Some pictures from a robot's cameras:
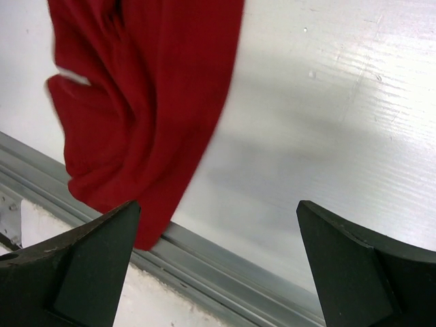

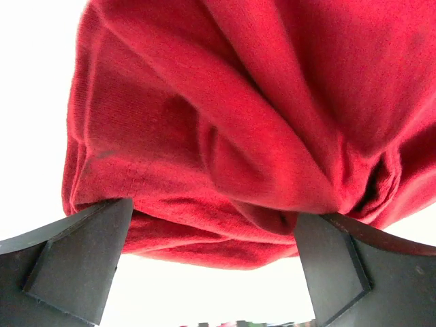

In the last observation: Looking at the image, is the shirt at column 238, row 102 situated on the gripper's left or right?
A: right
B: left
A: right
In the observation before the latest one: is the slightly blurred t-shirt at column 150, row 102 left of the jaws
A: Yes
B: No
A: Yes
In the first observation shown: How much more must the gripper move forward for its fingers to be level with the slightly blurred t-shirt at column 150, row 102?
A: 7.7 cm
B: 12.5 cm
B: 12.5 cm
